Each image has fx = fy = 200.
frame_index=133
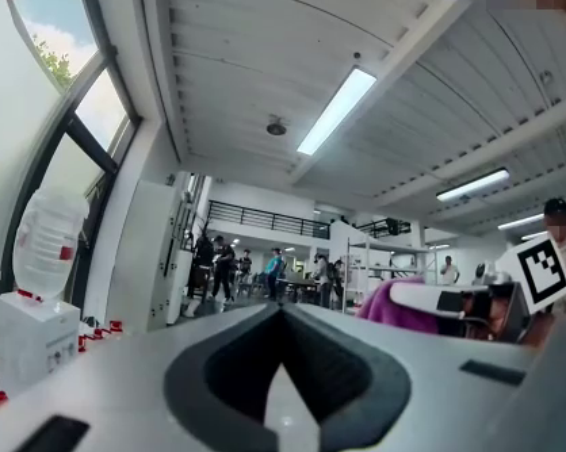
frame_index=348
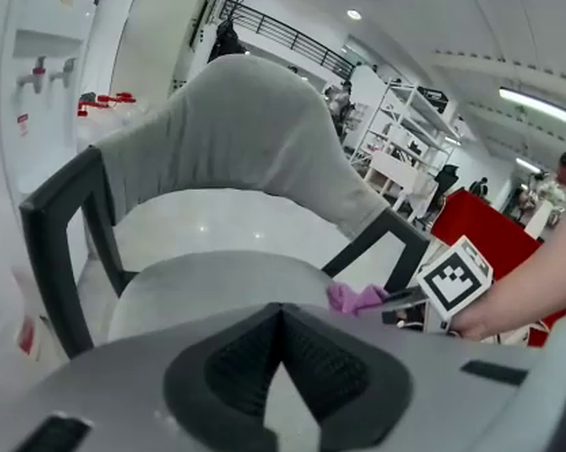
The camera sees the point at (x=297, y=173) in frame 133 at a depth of 10.6 feet.
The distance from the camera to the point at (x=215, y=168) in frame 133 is 10.8 feet.
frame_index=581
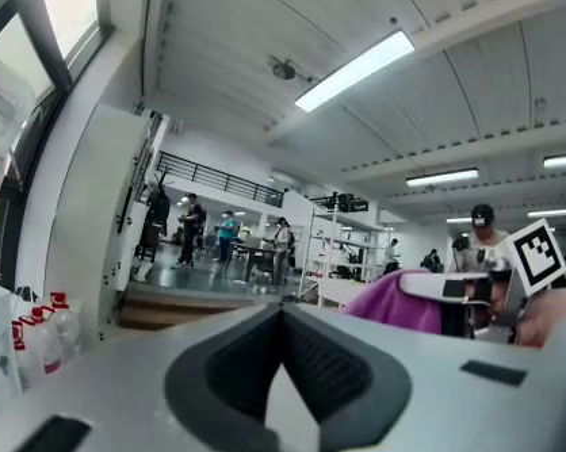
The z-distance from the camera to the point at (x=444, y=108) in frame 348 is 11.0 feet.
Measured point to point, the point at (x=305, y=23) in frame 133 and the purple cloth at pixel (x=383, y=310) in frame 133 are 6.0 feet apart.
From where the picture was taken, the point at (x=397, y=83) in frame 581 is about 5.4 feet away.
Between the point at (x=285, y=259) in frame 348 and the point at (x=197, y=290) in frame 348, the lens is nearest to the point at (x=197, y=290) in frame 348.
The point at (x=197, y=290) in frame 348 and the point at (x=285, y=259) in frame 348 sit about 0.7 feet from each other.
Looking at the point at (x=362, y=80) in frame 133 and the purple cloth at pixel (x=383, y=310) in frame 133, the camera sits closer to the purple cloth at pixel (x=383, y=310) in frame 133.
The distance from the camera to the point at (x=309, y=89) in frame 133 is 5.7 feet.
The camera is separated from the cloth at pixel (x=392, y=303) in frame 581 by 0.7 feet.
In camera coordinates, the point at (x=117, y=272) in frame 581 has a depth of 5.4 feet.
